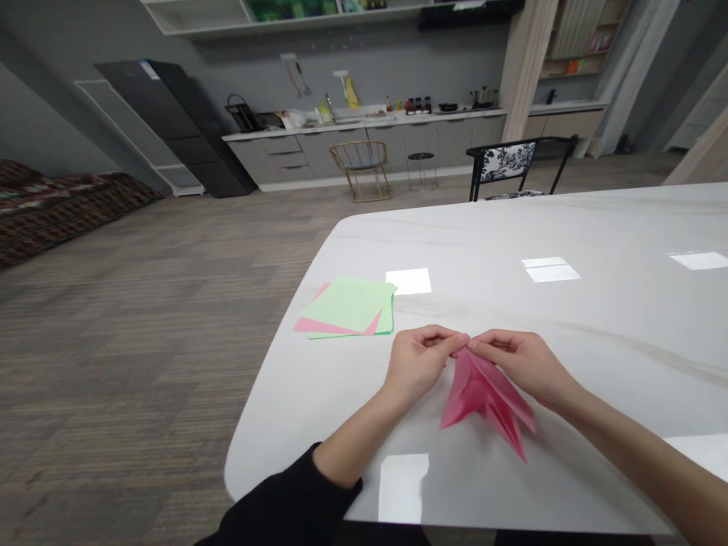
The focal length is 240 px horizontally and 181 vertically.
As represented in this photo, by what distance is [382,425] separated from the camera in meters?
0.225

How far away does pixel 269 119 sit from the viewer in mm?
3234

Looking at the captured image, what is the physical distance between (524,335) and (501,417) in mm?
124

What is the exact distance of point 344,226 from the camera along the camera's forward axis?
756 mm

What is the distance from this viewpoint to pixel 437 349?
0.249 m

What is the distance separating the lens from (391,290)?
1.612ft

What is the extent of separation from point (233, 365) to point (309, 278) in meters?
0.973

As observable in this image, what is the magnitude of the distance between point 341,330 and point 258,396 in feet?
0.515

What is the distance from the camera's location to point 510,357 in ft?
0.736

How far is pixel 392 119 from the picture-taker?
9.047ft

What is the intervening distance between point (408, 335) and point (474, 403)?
13.6cm

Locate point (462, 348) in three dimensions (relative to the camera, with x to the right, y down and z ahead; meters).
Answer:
(0.121, 0.124, 0.277)

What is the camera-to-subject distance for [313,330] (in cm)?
45.3

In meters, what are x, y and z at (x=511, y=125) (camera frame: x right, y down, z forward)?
(1.628, -2.188, 2.428)

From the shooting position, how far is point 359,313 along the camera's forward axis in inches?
18.05

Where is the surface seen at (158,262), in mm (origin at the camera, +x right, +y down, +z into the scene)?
(-1657, -118, 2407)
